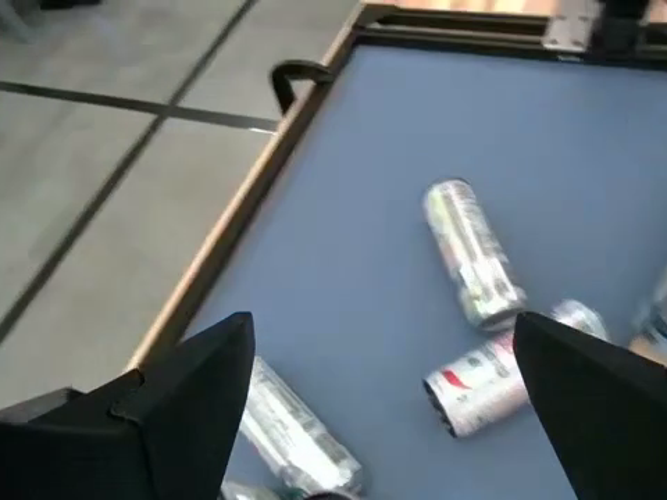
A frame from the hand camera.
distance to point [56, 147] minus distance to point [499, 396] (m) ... 1.95
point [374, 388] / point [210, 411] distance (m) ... 0.37
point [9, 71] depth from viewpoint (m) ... 2.81
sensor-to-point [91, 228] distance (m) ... 1.93
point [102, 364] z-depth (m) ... 1.56
